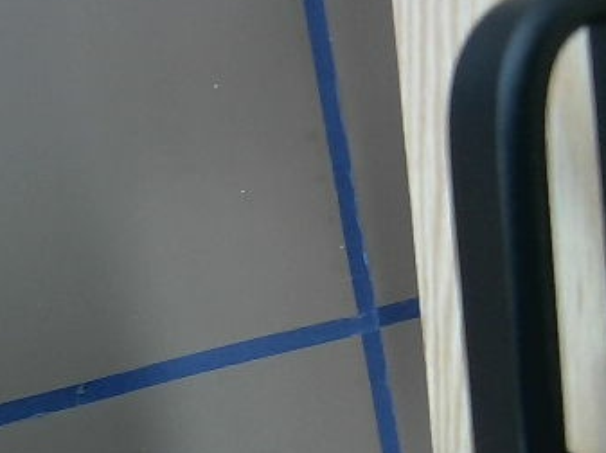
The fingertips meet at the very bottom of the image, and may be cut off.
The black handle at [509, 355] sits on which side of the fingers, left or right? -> Right
